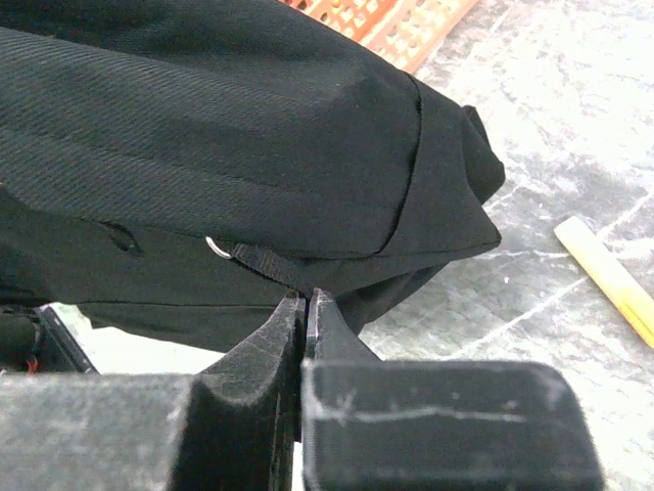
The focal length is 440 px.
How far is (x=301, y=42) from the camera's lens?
0.17 metres

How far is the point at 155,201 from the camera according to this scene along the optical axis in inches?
5.33

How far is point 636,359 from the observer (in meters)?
0.34

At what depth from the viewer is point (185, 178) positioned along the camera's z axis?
13.9 cm

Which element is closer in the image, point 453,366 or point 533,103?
point 453,366

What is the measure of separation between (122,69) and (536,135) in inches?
15.42

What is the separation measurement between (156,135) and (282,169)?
0.04 metres

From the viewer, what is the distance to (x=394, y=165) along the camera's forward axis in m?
0.19

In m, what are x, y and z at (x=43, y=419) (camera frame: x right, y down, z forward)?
(-0.020, 0.012, 0.031)

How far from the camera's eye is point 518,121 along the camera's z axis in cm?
42.7

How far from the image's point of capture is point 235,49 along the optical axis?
0.16 meters

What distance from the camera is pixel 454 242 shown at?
0.23m

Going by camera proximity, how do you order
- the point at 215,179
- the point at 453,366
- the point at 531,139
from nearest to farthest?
1. the point at 453,366
2. the point at 215,179
3. the point at 531,139

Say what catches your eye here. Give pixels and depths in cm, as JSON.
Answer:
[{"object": "yellow stick", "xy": [616, 281], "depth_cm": 34.9}]

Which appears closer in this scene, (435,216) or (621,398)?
(435,216)

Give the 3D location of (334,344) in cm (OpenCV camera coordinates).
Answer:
(0.2, 2.0, 9.2)

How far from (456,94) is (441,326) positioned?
23.9cm

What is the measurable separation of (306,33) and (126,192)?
0.09 meters
